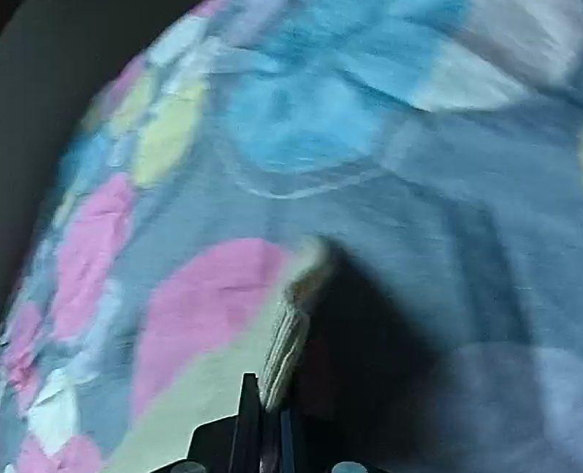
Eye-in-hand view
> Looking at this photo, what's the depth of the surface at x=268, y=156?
0.210 metres
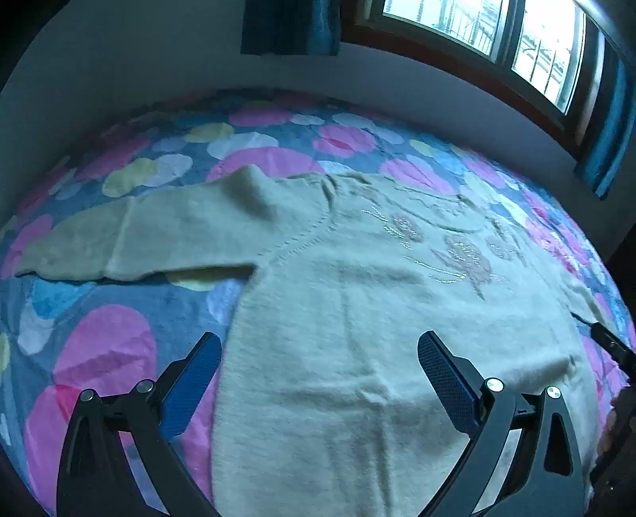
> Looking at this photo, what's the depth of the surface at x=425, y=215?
0.302 metres
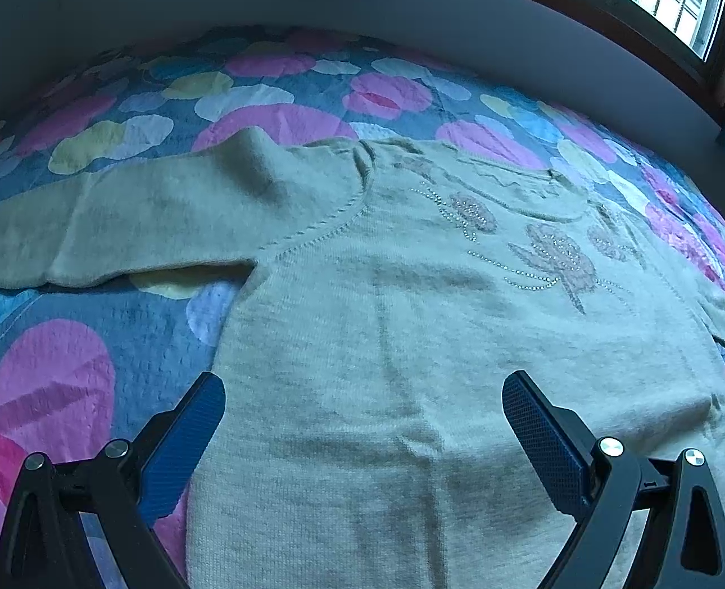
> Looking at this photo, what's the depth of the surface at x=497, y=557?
0.108 metres
